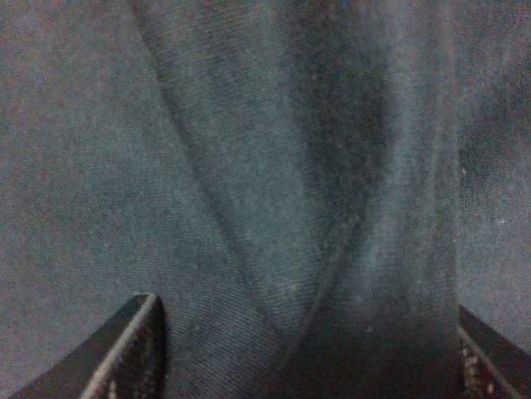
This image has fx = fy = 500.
**Question:** For alignment with the fabric ridge at pixel (x=332, y=209), is a left correction of the hand required?
**Answer:** no

